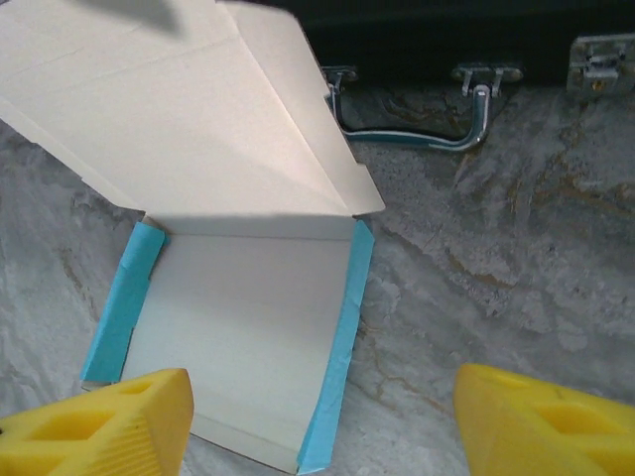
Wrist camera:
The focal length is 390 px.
(1) Where would you grab the metal latch at x=600, y=59, its right or left side, to pull it out toward the nearest side edge of the image? Return JSON.
Solution: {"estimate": "right"}
(2) Which side edge of the frame is the metal latch at x=600, y=59 farthest from: left or right? Return JSON.
Solution: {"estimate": "left"}
